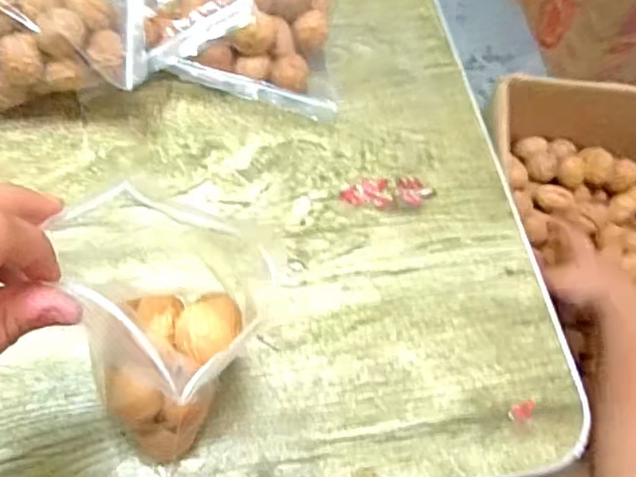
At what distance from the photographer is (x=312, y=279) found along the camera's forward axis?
0.431 m

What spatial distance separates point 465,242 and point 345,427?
7.02 inches

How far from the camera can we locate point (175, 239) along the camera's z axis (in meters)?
0.431

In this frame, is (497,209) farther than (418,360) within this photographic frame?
Yes

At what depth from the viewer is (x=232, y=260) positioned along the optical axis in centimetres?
43.1

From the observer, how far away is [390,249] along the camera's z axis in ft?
1.507

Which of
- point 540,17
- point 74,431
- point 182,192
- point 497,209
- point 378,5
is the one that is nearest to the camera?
point 74,431

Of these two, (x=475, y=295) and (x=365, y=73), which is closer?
(x=475, y=295)

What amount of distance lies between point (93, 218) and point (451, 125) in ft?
0.992

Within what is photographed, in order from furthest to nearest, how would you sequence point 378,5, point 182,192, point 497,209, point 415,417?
1. point 378,5
2. point 497,209
3. point 182,192
4. point 415,417

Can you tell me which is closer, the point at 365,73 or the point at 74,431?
the point at 74,431

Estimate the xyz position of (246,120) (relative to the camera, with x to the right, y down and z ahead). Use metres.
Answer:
(-0.061, -0.095, 0.497)

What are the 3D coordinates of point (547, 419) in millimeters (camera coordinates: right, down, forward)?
(155, 125, 414)

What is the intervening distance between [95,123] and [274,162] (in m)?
0.148

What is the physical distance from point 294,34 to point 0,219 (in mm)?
380

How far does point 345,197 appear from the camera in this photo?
0.475m

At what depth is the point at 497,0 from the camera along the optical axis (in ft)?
5.936

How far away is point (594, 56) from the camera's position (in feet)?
4.884

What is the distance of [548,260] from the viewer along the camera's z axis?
702 mm

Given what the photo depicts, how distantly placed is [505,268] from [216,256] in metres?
0.219

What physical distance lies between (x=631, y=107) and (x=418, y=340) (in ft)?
1.710

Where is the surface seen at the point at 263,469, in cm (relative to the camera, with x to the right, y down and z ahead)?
(-3.5, 14.9, 35.9)

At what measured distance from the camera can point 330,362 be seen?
40.3 centimetres
